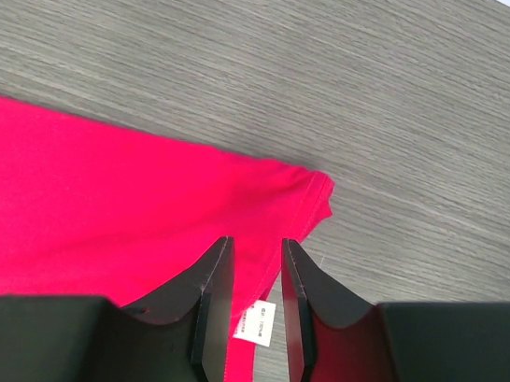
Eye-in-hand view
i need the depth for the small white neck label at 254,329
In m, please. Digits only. 0.230
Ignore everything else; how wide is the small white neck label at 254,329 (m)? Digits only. 0.021
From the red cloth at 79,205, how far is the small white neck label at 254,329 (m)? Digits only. 0.128
